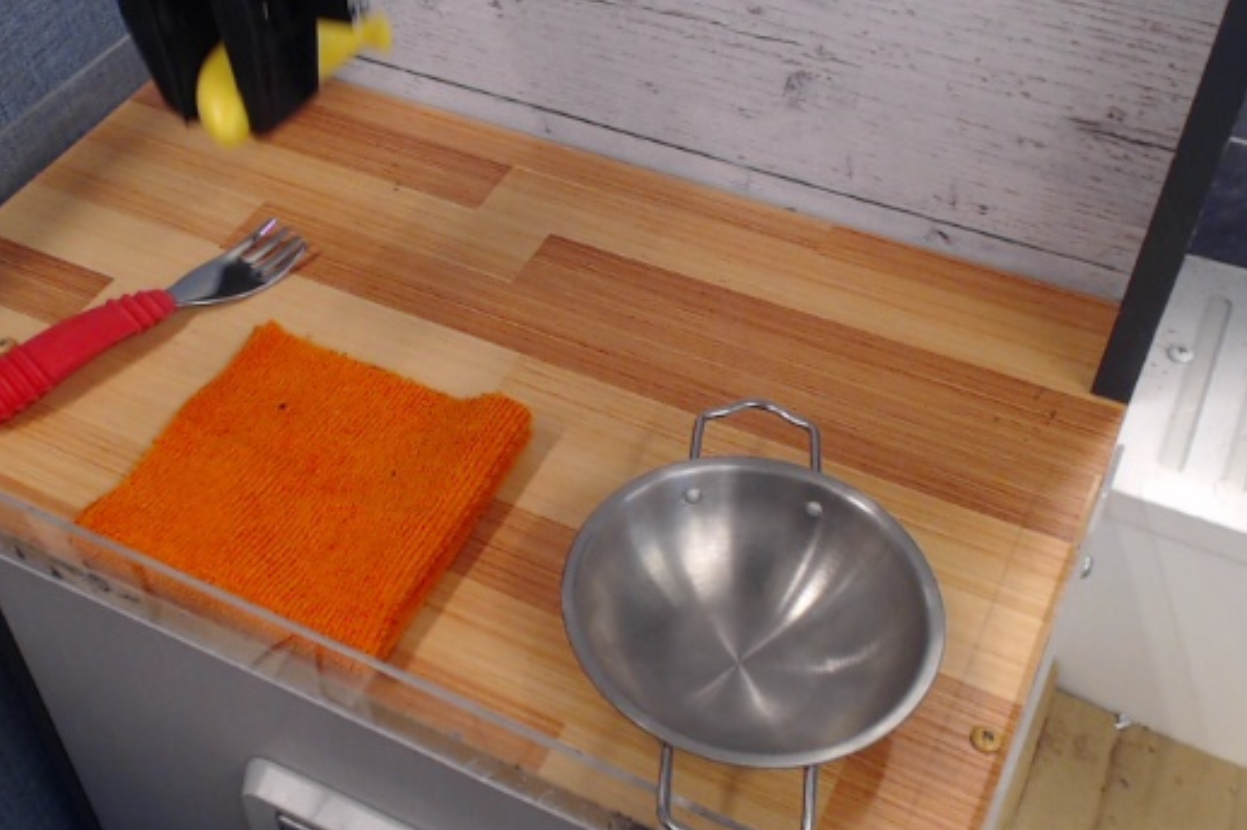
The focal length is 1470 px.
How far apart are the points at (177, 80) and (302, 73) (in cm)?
3.9
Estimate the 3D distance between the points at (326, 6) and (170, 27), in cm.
6.0
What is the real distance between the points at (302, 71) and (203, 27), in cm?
3.6
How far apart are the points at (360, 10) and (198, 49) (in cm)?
6.9
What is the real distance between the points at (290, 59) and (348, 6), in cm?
3.9
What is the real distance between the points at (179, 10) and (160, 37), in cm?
1.1
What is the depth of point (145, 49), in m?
0.442
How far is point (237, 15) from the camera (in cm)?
41.3
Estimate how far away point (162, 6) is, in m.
0.434
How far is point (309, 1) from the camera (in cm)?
41.0
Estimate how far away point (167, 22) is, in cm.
43.8
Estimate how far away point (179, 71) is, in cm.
44.8
